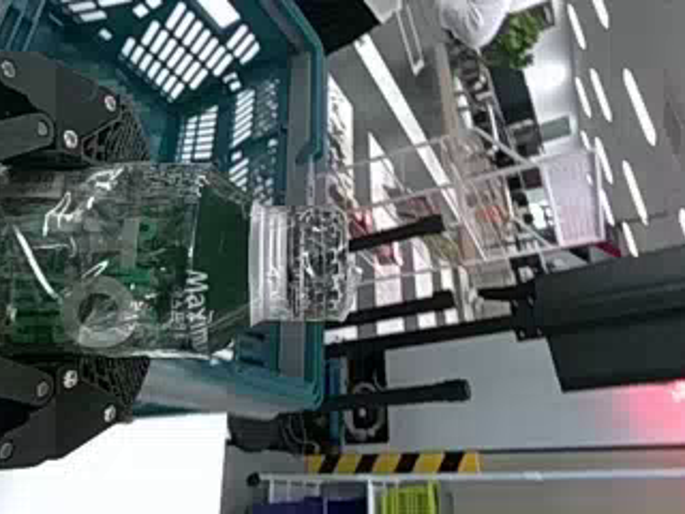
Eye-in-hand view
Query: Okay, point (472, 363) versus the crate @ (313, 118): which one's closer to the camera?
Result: The crate @ (313, 118).
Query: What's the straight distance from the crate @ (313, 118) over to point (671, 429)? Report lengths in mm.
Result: 1806 mm.
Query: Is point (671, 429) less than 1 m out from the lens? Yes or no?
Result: No.
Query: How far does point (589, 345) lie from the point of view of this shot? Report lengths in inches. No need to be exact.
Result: 48 in.
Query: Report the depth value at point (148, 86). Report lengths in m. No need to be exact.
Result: 0.61 m.
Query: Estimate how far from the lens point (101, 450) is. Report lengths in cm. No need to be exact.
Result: 47 cm.
